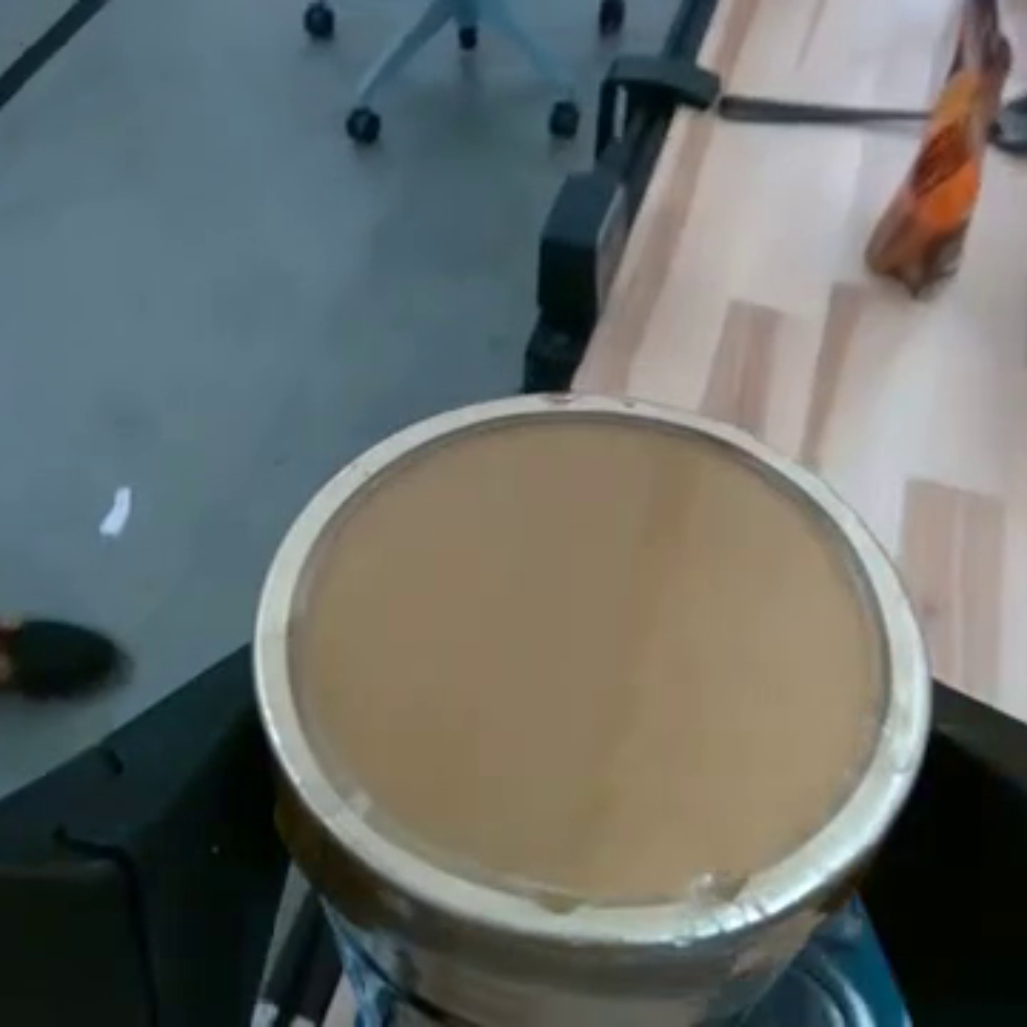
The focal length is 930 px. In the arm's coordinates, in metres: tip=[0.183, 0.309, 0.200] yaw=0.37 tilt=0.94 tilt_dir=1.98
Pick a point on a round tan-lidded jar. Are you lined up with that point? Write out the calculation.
Round tan-lidded jar: at (597, 671)
Where the gripper would land, going straight down: (571, 674)
Error right in the image ~ 0.001 m
Error up in the image ~ -0.011 m
Image right, in the arm's axes = (cos(yaw), sin(yaw)) = (cos(0.37), sin(0.37)) = (0.932, 0.362)
Image up, in the arm's axes = (-sin(yaw), cos(yaw)) = (-0.362, 0.932)
Move = error right * image right + error up * image up = 0.001 * (0.932, 0.362) + (-0.011) * (-0.362, 0.932) = (0.005, -0.010) m
Target = tip + move = (0.183, 0.309) + (0.005, -0.010) = (0.188, 0.299) m
Distance to move = sqrt(0.005**2 + (-0.010)**2) = 0.011 m
Lined up (within 0.02 m)? 0.011 < 0.02, so yes
